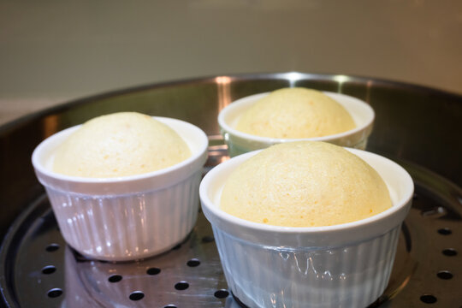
Nearer to camera: the white ceramic ramekin at pixel (126,201), or the steamed bread at pixel (304,187)? the steamed bread
What would you say the width of the white ceramic ramekin at pixel (126,201) is? 2.9 in
Looking at this picture, how long is the steamed bread at pixel (304,187)? 2.8 in
